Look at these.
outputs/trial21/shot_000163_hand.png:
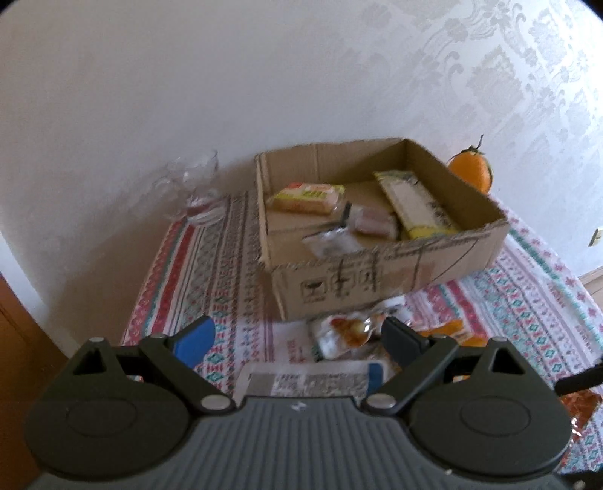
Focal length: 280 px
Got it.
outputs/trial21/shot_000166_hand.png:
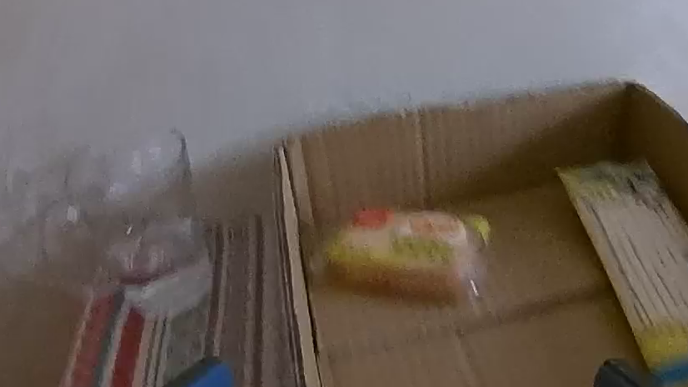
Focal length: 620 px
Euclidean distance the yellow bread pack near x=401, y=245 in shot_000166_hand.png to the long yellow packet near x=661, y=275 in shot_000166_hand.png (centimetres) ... 15
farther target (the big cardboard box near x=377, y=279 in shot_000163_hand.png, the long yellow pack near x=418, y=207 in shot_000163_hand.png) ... long yellow pack
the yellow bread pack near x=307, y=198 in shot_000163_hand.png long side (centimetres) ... 9
